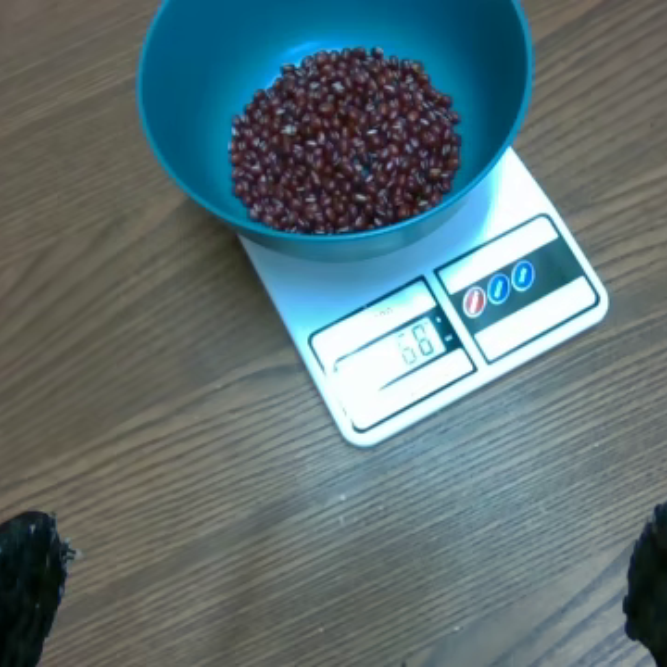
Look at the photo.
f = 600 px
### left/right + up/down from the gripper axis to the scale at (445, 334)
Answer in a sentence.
The in-plane displacement from the gripper axis to the scale at (445, 334) amounts to 1.8 in to the right and 2.4 in down.

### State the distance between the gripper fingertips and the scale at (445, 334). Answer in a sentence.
Measured from the fingertips, the scale at (445, 334) is 8.4 in away.

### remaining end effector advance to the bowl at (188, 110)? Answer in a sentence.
In the pointing direction, the distance still to close between the jaws and the bowl at (188, 110) is 9.1 in.

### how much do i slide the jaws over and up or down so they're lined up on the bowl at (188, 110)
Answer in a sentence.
To aim the arm at the bowl at (188, 110), jog it 3.1 in to the left and 1.7 in up.

